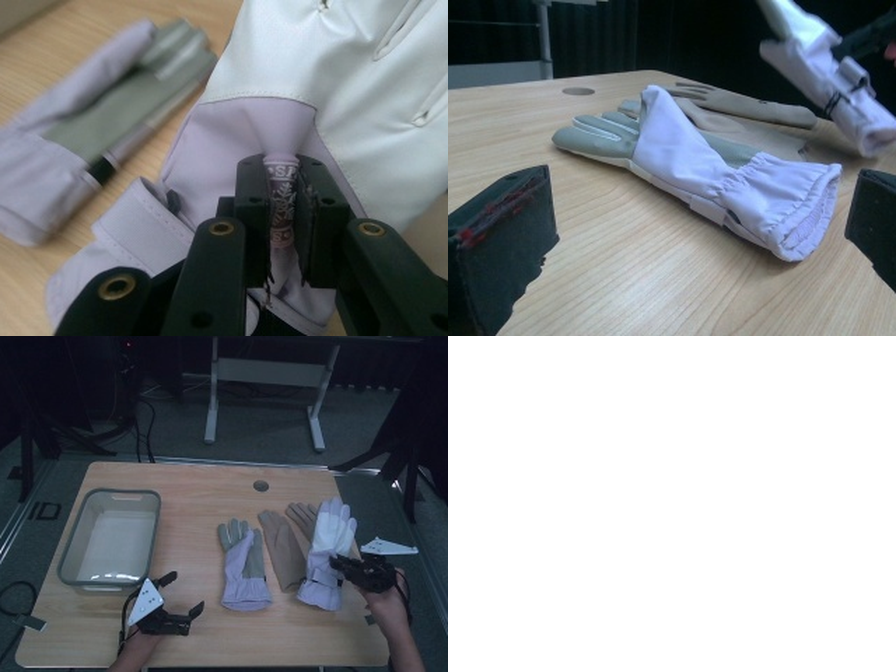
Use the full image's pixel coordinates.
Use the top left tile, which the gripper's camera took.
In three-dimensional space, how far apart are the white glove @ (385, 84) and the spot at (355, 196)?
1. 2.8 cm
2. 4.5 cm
2
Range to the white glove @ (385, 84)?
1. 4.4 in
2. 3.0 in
1
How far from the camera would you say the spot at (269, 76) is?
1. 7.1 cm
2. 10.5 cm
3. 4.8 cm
2
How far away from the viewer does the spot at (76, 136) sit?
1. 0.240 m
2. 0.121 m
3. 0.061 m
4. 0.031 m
1
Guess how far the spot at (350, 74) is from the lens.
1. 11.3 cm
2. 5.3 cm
1
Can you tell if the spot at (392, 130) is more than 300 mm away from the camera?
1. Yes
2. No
2
